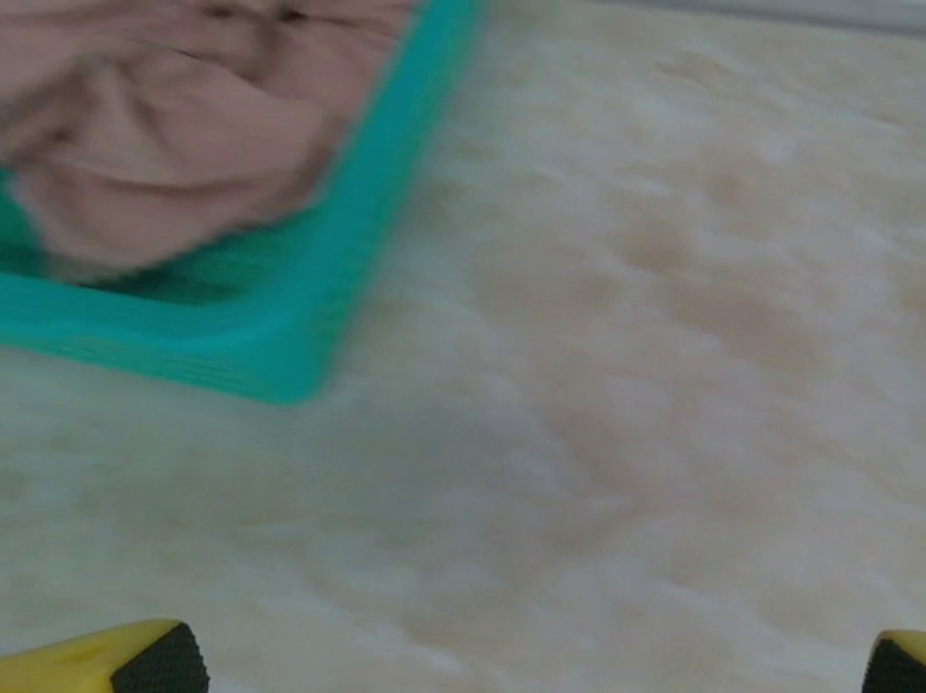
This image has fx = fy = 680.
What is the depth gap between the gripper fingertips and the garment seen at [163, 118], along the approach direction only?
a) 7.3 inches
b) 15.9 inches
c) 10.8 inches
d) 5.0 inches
c
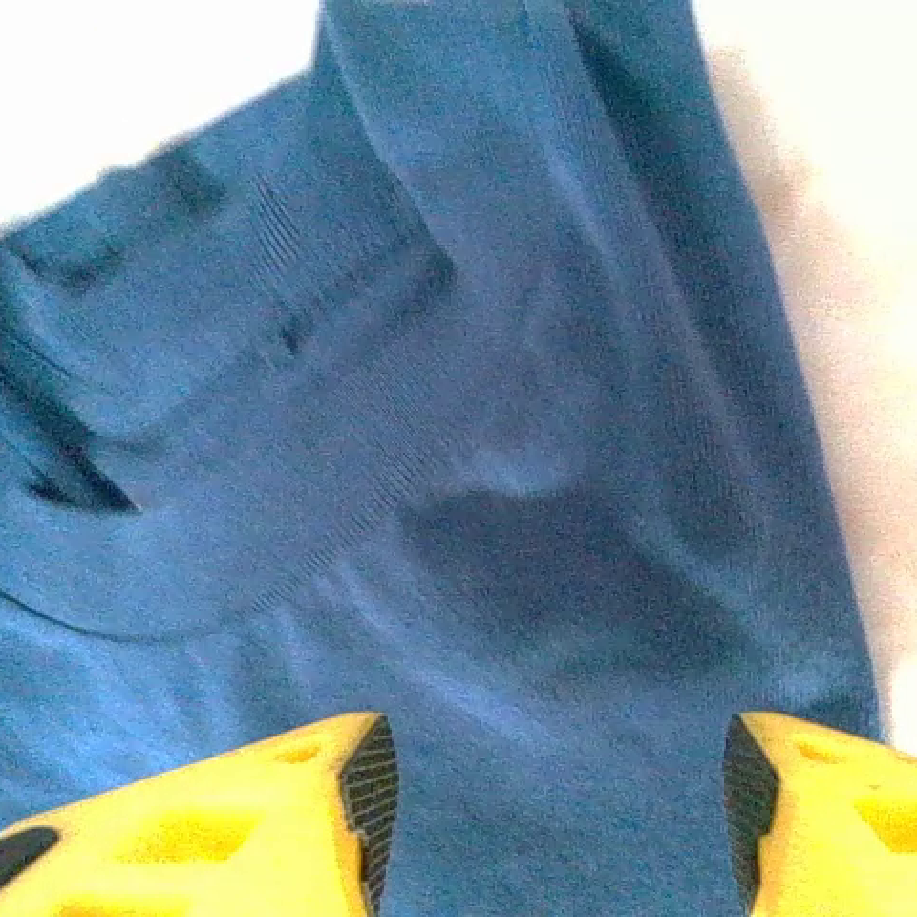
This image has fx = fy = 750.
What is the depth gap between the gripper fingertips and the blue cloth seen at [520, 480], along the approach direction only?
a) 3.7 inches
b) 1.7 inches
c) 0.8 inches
b
